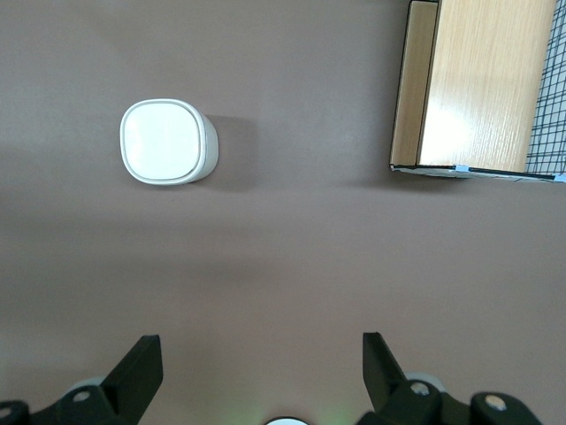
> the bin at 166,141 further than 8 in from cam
Yes.
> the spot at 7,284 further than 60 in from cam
No.
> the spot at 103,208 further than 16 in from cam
Yes.
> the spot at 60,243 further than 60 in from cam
No.
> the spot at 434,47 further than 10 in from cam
Yes.
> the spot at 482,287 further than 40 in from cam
No.
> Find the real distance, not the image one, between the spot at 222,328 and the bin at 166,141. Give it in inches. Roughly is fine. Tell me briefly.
My estimate is 16 in.
